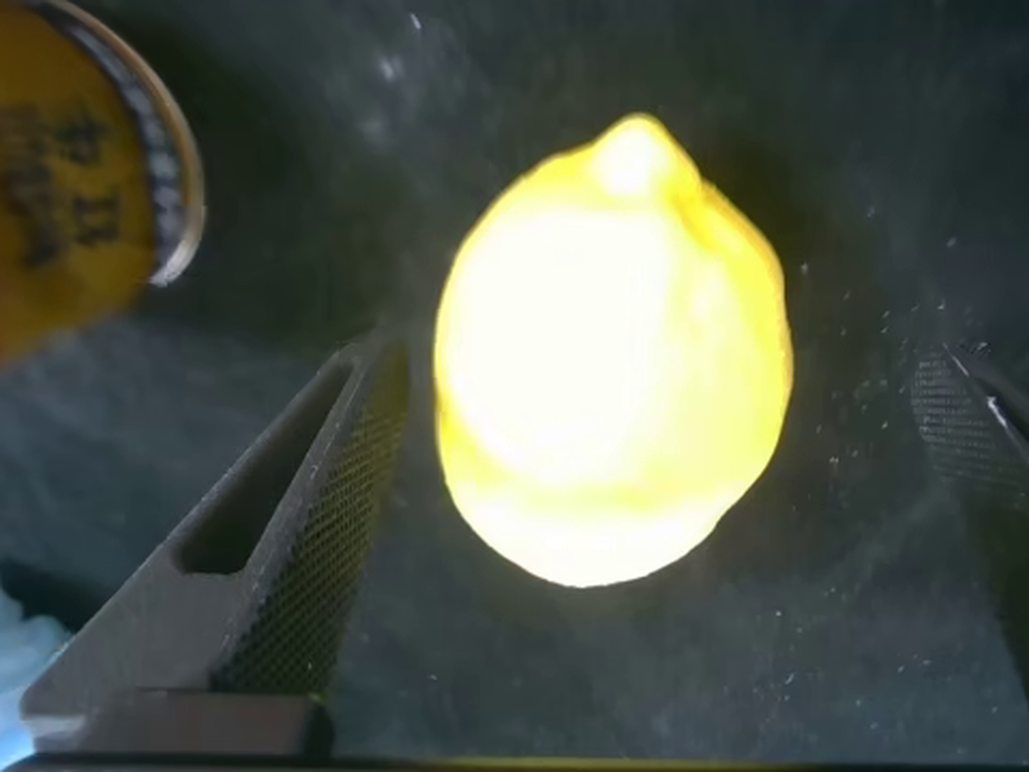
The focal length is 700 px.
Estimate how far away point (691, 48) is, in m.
0.130
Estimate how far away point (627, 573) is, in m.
0.123
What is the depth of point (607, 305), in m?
0.096
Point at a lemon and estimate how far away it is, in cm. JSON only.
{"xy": [614, 352], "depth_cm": 9.7}
